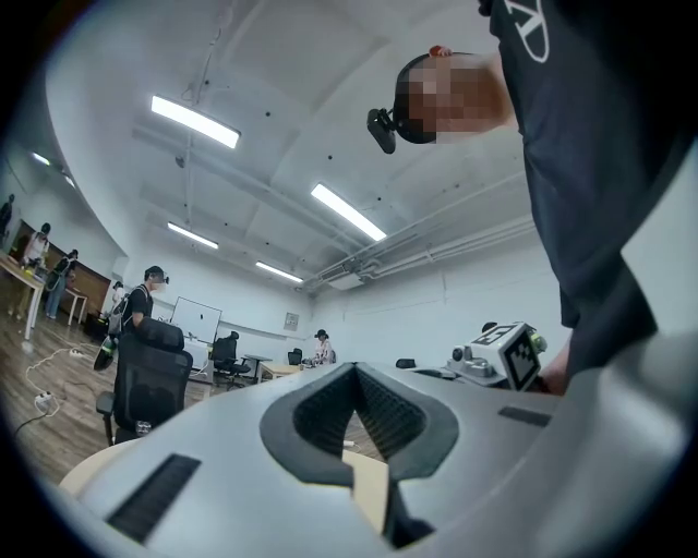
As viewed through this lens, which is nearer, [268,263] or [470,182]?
[470,182]

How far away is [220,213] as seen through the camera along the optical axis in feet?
9.802

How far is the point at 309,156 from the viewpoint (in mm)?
2128

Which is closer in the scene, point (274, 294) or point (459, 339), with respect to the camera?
point (459, 339)

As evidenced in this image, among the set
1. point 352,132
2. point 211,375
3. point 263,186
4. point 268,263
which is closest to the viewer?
point 211,375

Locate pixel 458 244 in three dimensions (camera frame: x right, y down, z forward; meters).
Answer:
(1.690, -0.581, 2.271)

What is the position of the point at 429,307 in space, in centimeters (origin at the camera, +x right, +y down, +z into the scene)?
(146.1, 48.9, 286.5)

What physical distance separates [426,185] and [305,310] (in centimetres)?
502.6

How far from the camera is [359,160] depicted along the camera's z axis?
217.4 centimetres

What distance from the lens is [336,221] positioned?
3.324 metres

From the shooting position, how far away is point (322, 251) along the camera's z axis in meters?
4.181

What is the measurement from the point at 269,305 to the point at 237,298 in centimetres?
100.5

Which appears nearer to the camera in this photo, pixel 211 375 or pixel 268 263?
pixel 211 375

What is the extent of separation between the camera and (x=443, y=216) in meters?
2.783

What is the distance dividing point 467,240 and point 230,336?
16.326ft

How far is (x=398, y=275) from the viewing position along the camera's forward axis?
11.922 ft

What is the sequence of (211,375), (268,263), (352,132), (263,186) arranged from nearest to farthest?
(211,375) < (352,132) < (263,186) < (268,263)

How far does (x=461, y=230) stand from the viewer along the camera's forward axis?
9.017 feet

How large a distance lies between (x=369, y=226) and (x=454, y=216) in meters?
1.831

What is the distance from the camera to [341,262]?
347.3cm

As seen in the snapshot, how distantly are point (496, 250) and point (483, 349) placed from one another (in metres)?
3.178

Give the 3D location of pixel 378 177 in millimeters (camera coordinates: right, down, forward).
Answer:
(465, -1716, 2402)

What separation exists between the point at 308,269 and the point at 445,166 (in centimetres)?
411.0
